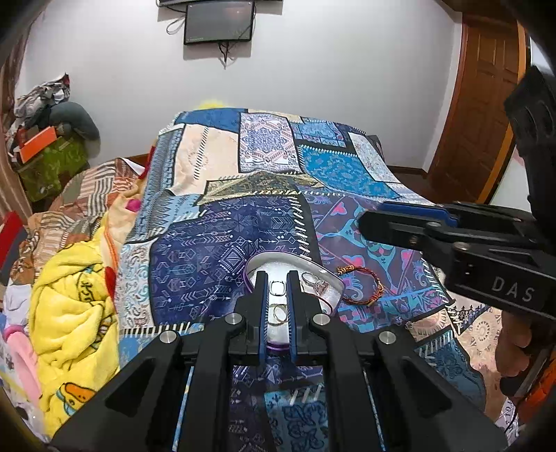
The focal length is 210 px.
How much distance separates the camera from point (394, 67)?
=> 44.8 in
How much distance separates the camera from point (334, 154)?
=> 25.3 in
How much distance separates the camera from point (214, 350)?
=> 2.4 in
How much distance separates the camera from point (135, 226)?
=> 12.0 in
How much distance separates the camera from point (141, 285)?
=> 8.4 in
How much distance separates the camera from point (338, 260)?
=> 10.1 in
